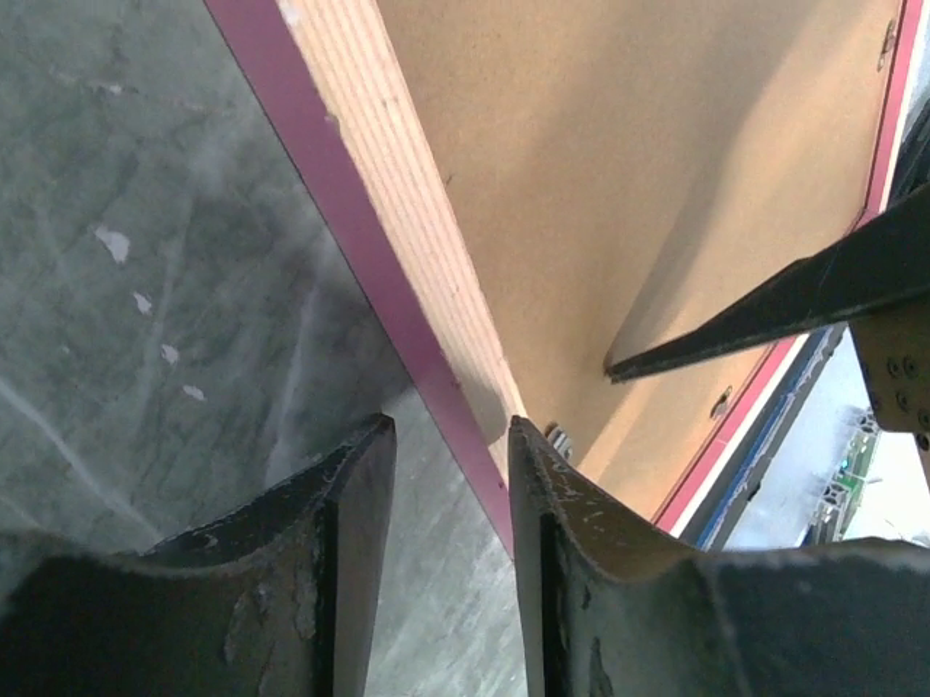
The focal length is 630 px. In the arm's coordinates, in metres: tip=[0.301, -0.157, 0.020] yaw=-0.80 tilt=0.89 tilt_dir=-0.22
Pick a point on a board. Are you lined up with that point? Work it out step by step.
Board: pixel (616, 174)
Where the gripper would land if lowered straight down: (417, 408)
Gap right in the image ≈ 0.066 m
Gap up in the image ≈ 0.050 m
Image right, in the arm's axes = (cos(yaw), sin(yaw)) = (cos(-0.80), sin(-0.80)) = (0.697, -0.717)
Image up, in the arm's axes = (-sin(yaw), cos(yaw)) = (0.717, 0.697)
Move = gap right × image right + gap up × image up = 0.066 × (0.697, -0.717) + 0.050 × (0.717, 0.697) = (0.082, -0.012) m
Target = tip + move = (0.301, -0.157) + (0.082, -0.012) = (0.383, -0.169) m
Length of the move = √(0.082² + (-0.012)²) = 0.083 m
Lined up (within 0.02 m)? 0.083 ≥ 0.02, so no
